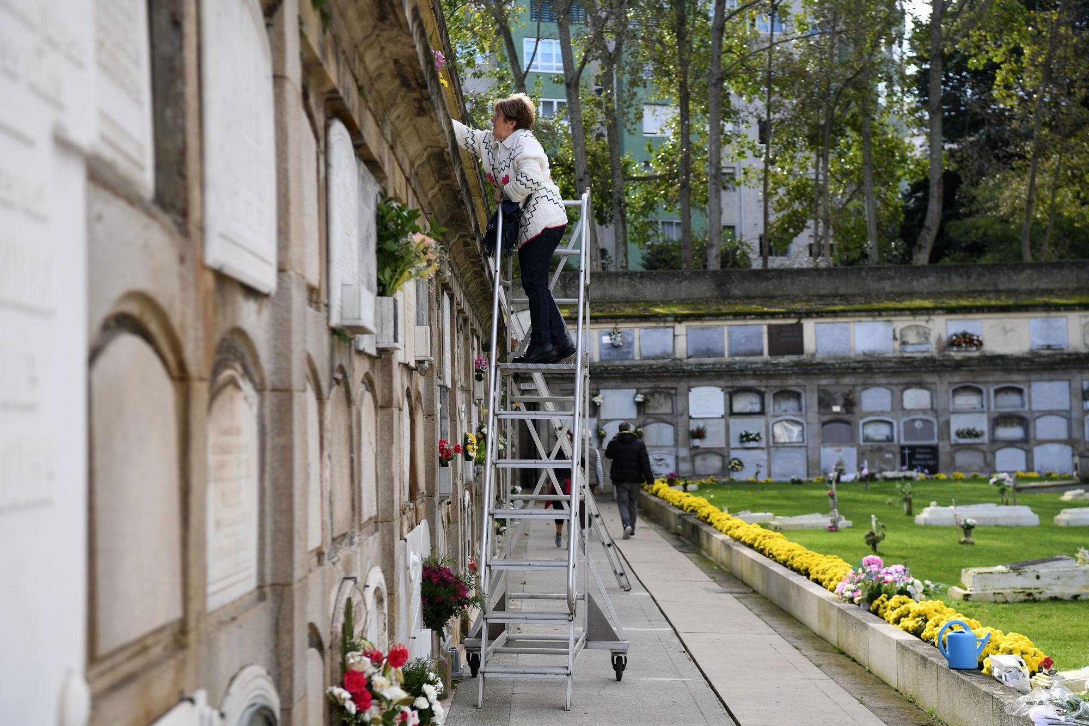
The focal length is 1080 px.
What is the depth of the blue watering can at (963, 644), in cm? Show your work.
Edges: (937, 636), (980, 654)
True size ≈ 25.0 cm
Size in pixels = √((980 - 937)² + (654 - 636)²) = 47 px
Depth = focal length × true size / size in pixels = 1080 × 25.0 / 47 = 574.5 cm
